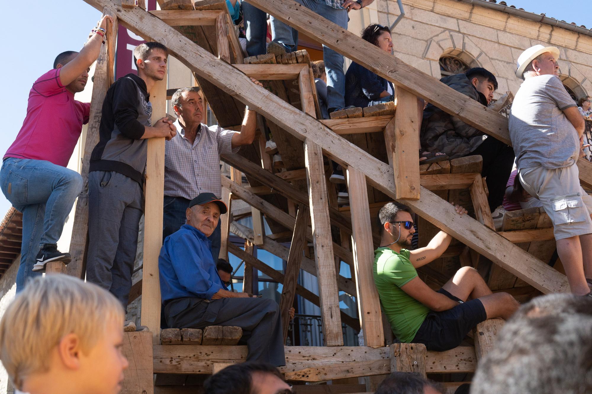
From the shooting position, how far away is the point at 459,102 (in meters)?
4.30

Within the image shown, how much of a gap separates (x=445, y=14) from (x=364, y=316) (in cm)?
847

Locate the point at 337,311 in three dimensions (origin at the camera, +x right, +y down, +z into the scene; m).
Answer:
(0.27, 0.75, 3.77)

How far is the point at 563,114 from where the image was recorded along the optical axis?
4.08 metres

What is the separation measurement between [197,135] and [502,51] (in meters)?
8.09

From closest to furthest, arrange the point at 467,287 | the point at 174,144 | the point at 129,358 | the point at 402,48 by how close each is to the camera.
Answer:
the point at 129,358 < the point at 467,287 < the point at 174,144 < the point at 402,48

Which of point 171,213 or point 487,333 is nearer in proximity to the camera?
point 487,333

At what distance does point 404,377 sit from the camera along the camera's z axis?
2.43 meters

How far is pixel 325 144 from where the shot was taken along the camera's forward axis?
4.29 m

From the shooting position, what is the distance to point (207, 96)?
5.64 meters

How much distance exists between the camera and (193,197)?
4.48 meters

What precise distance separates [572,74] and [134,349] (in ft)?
35.4

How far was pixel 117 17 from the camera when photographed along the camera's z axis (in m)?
4.63

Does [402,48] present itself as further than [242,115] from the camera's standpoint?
Yes

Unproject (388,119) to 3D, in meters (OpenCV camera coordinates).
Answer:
(0.71, -0.59, 4.42)

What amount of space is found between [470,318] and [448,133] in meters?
1.75

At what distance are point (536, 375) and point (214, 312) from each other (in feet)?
8.79

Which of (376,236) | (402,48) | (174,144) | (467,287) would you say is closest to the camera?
(467,287)

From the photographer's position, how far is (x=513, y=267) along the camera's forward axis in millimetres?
3980

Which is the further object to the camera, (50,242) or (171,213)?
(171,213)

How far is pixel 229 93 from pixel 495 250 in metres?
2.28

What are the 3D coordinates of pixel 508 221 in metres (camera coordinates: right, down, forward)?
(1.54, 0.18, 4.19)

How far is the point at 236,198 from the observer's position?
23.7ft
